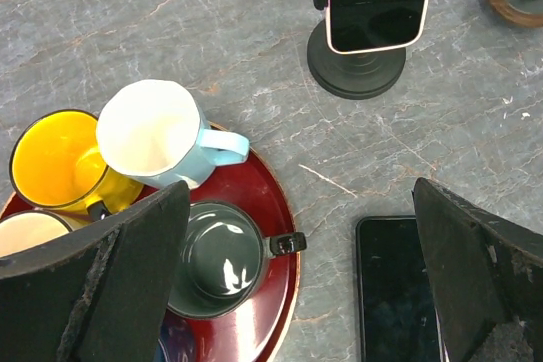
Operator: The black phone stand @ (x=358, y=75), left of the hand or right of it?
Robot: right
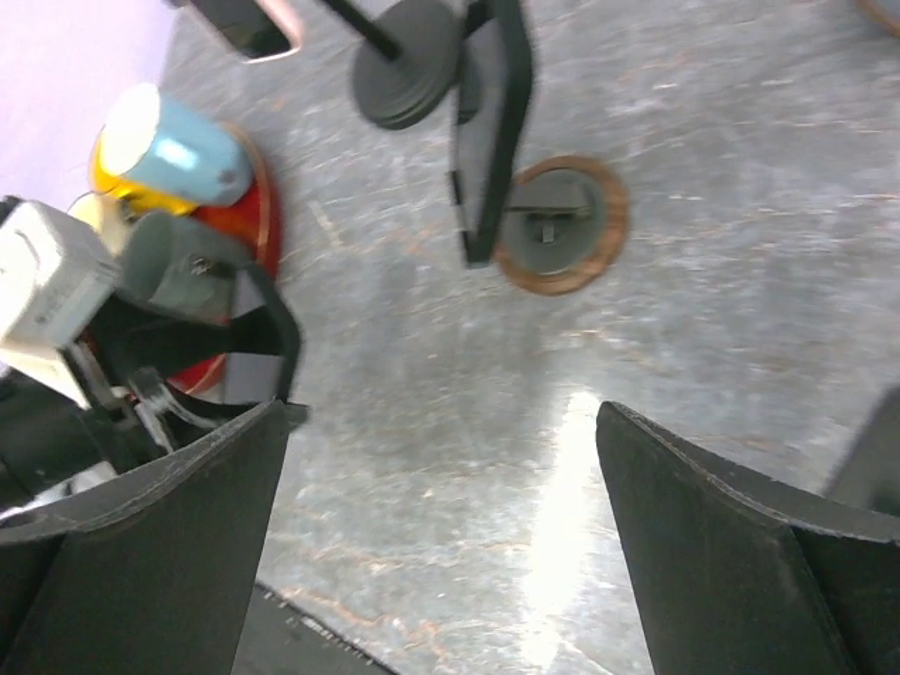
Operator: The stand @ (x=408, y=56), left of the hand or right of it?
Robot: left
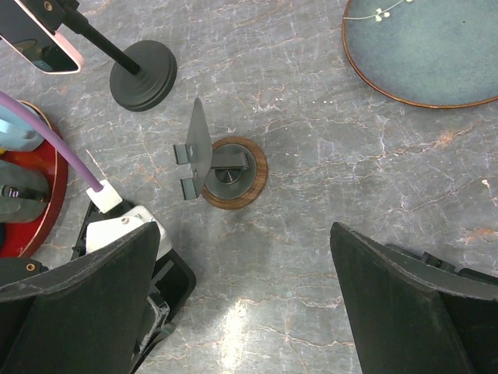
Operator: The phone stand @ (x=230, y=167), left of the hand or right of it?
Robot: left
